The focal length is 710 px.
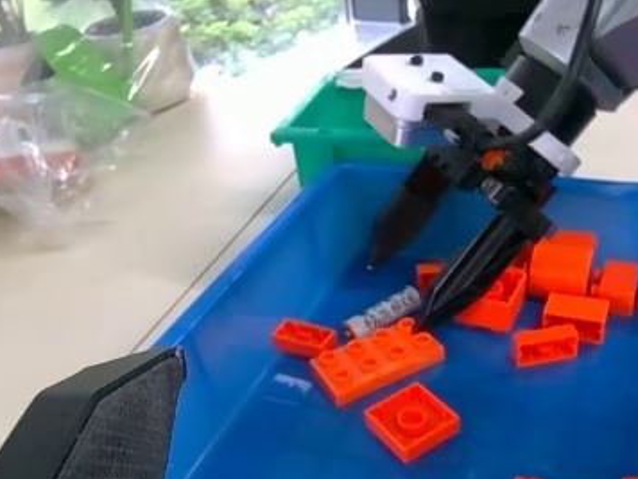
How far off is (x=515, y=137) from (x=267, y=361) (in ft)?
0.520

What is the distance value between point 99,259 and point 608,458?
0.376 meters

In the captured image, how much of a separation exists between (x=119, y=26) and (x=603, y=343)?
1.764 feet

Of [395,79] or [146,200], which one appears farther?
[146,200]

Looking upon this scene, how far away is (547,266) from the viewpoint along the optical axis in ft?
1.197

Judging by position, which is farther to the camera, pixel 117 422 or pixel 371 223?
pixel 371 223

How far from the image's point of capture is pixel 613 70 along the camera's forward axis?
0.316 m

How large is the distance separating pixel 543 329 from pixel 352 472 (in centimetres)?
12.1

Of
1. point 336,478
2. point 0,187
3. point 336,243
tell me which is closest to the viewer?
point 336,478

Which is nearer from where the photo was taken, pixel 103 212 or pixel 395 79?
pixel 395 79

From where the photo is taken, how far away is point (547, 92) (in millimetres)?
322

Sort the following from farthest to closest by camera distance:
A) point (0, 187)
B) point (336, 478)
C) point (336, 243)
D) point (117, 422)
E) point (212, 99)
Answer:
point (212, 99) → point (0, 187) → point (336, 243) → point (336, 478) → point (117, 422)

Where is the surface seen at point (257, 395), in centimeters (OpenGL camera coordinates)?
(-2.9, -7.5, -33.5)

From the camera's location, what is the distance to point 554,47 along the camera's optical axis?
31.4 centimetres

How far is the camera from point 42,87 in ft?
2.026

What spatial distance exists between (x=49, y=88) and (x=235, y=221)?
0.690 ft

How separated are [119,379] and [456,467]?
0.745ft

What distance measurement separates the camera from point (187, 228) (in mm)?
542

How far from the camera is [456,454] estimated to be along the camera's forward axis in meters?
0.288

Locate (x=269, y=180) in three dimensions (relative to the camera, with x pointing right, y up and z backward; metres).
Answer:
(-0.040, 0.048, -0.605)

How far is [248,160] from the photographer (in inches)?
25.82

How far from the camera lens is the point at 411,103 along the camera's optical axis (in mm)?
299

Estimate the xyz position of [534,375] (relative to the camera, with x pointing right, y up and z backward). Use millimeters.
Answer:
(101, -64, -322)
